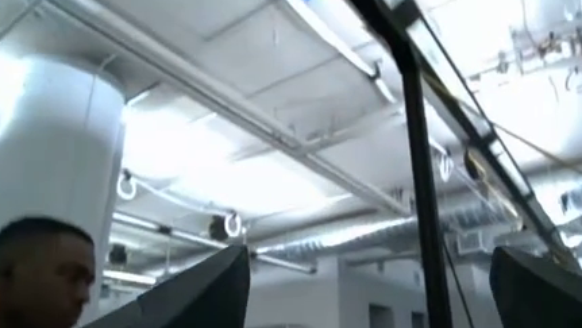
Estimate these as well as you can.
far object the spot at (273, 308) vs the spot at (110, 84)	The spot at (273, 308).
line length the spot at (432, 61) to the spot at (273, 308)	371 centimeters.
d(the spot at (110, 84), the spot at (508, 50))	230 centimeters.
